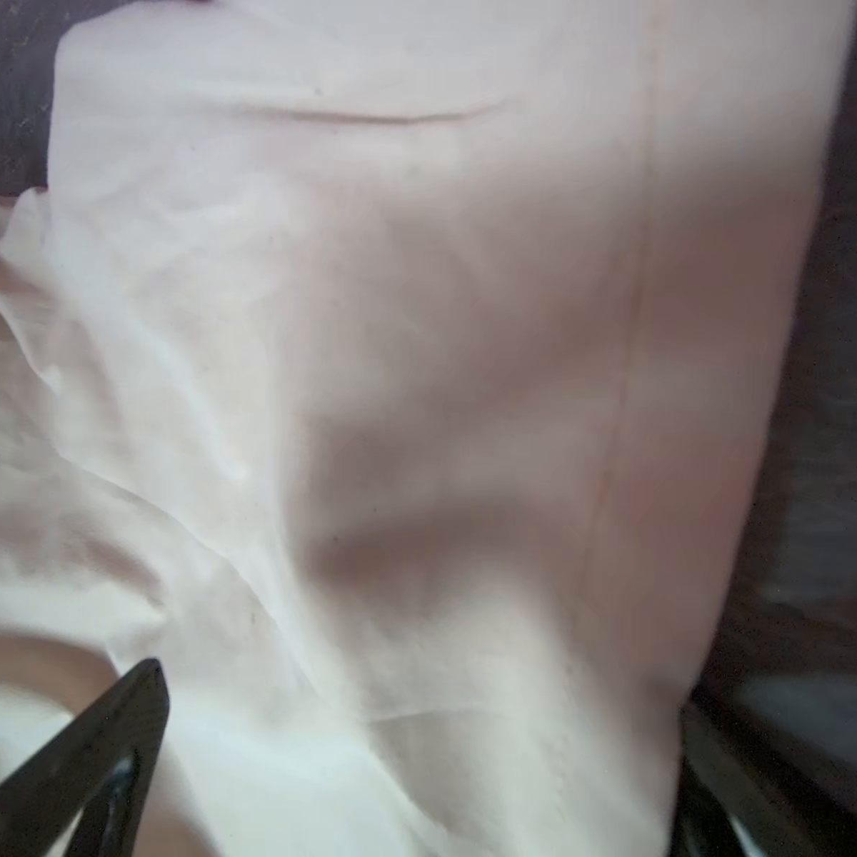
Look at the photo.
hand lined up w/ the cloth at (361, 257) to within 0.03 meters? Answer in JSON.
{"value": false}

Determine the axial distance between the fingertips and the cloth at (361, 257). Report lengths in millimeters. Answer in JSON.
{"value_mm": 45}

